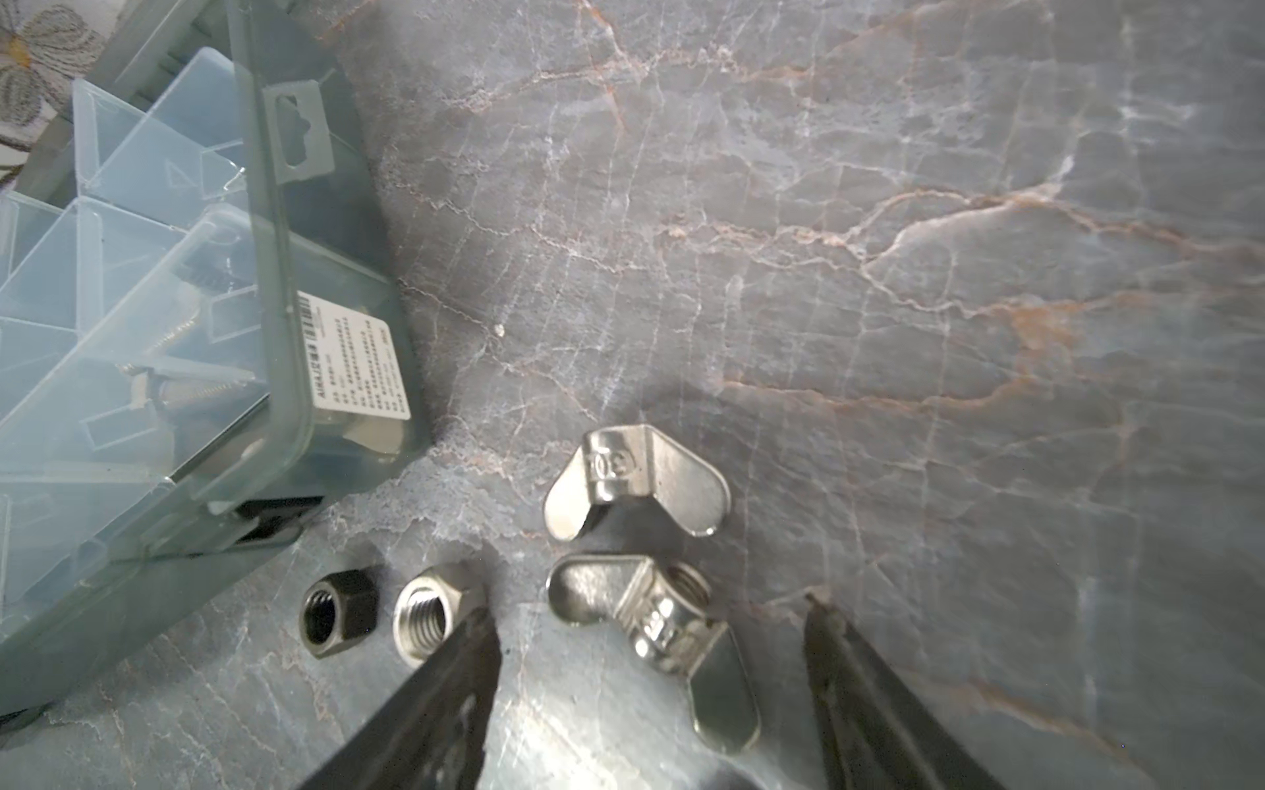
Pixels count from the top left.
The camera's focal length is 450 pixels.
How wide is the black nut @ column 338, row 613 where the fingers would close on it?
2.4 cm

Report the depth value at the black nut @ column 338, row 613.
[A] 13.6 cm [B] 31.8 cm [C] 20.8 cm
[A]

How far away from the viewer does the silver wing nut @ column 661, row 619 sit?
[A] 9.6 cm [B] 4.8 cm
[A]

